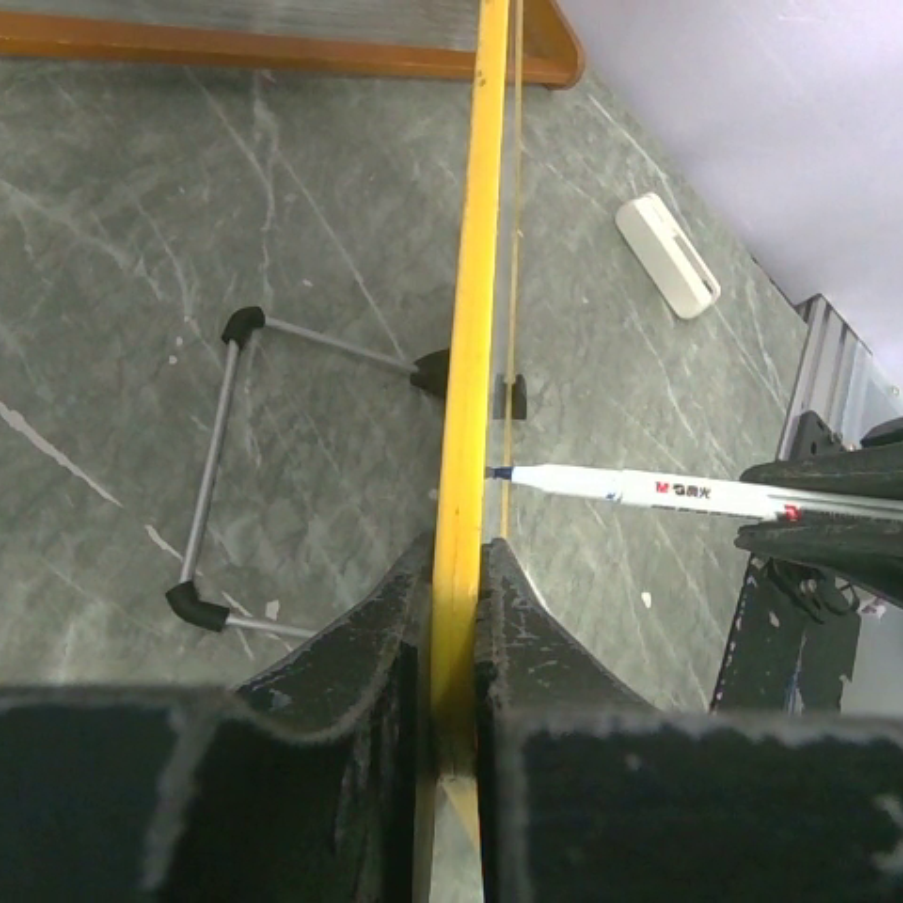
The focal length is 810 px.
the marker side-to-side offset (cm):
right 4.7
fingertips to the marker along approach axis (cm):
4.8
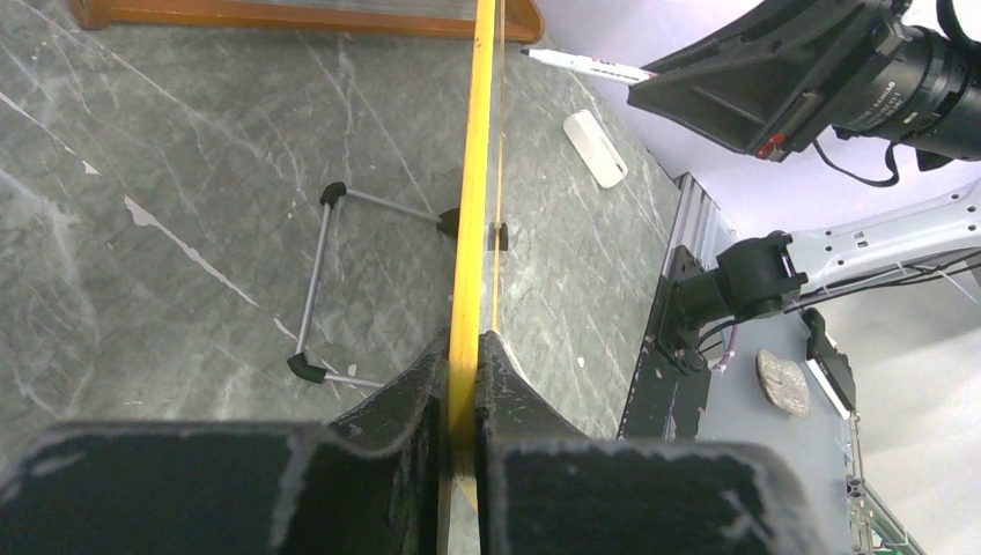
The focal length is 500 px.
the whiteboard at pixel <473, 174> side-to-side offset (cm):
right 0.2
fingertips to the marker at pixel <584, 67> along approach axis (cm):
21.1
